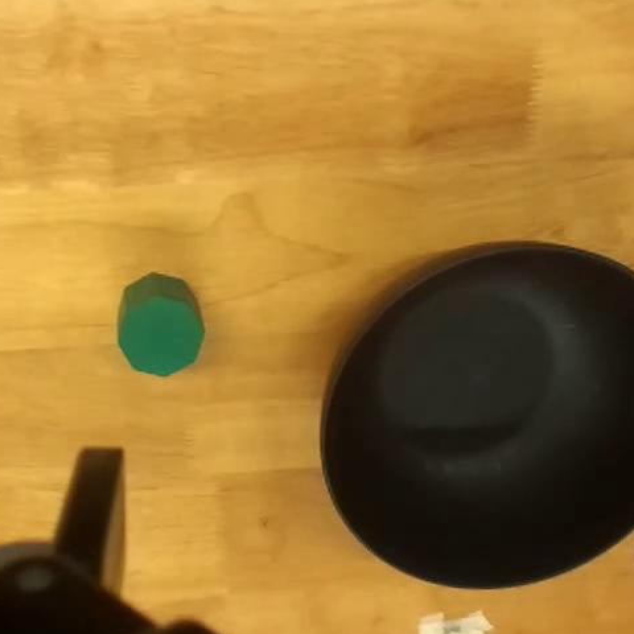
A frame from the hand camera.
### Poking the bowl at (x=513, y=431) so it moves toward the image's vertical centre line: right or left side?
Right

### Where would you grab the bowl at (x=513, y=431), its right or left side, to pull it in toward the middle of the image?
Left

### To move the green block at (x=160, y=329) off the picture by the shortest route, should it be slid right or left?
Left

